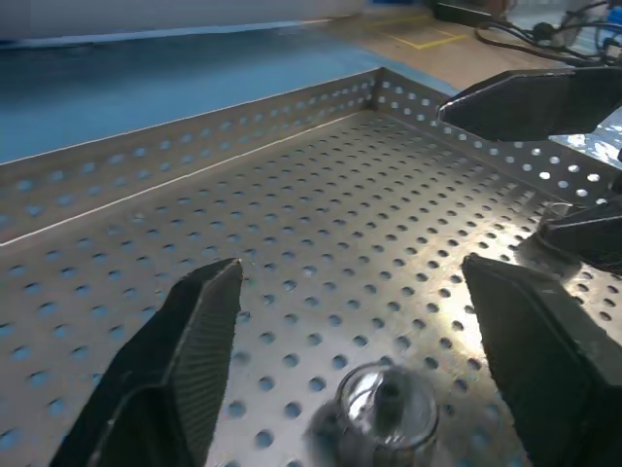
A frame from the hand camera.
Operator: Can you tell how far point 184,242 is from the camera in m?
Robot: 0.207 m.
Operator: Between point 465,359 and point 123,170, which is at greater depth?
Robot: Point 123,170.
Operator: the depth at point 468,410 in m?
Robot: 0.158 m.
Operator: Quick check: how far is point 380,349 from point 465,359 in m?
Robot: 0.040 m.
Operator: Looking at this photo, what's the depth of point 380,349 in m?
Robot: 0.174 m.
Operator: whats closer to the camera point 278,220 or point 389,298
Robot: Point 389,298.
Operator: Estimate the true distance between point 278,220 and point 389,298. Give it in m.
Robot: 0.081 m.
Operator: Estimate the distance that separates point 184,242 and point 468,410. Give it in m.
Robot: 0.159 m.
